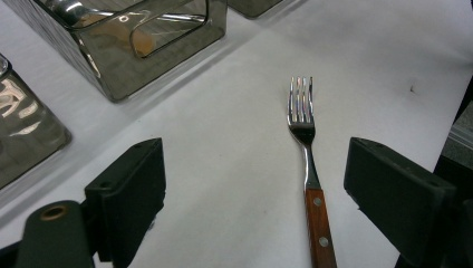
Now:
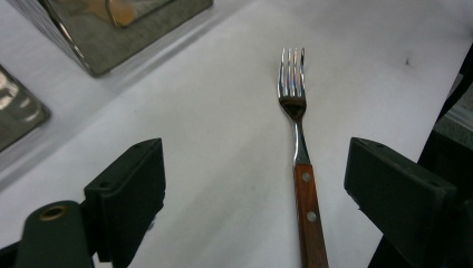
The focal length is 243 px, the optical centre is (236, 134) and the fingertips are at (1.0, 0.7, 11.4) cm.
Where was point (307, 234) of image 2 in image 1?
[320, 260]
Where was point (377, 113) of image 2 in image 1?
[385, 138]
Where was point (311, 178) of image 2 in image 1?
[322, 202]
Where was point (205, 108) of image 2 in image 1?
[218, 133]
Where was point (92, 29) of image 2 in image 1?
[114, 59]
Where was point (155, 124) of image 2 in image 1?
[170, 148]
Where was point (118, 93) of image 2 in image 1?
[135, 117]
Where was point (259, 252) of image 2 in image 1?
out of view
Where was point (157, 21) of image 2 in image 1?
[174, 51]
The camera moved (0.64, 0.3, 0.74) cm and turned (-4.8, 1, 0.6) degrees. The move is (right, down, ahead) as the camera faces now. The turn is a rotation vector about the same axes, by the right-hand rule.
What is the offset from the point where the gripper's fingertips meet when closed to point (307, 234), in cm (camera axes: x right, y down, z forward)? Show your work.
Same point in image 1: (320, 260)
Lens distortion: small
With the camera's turn undone = (320, 260) rotated by (4.8, -1, -0.6) degrees = (313, 234)
Parallax in x = 313 - 307 = 6 px, too small to triangulate
Depth by eye: about 15.3 cm
Right of the camera = (x - centre x) * depth / focal length = (307 - 236) * 15.3 / 243 = 4.5 cm
Down from the camera = (y - centre y) * depth / focal length = (234 - 134) * 15.3 / 243 = 6.3 cm
From the fingertips = (right, down, depth) - fingertips = (4.5, 6.3, 15.3) - (1.0, 0.7, 11.4) = (3.5, 5.6, 3.9) cm
Between the fingers? no
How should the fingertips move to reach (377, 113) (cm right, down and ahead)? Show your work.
Same point in image 1: (385, 138)
Lens distortion: small
With the camera's turn undone = (385, 138) rotated by (4.8, -1, -0.6) degrees = (379, 116)
Parallax in y = 116 - 113 = 3 px, too small to triangulate
Depth by eye: about 21.3 cm
Right of the camera: about 12.5 cm
Down from the camera: about -1.9 cm
From the fingertips = (right, down, depth) - fingertips = (12.5, -1.9, 21.3) - (1.0, 0.7, 11.4) = (11.5, -2.6, 9.9) cm
Between the fingers? no
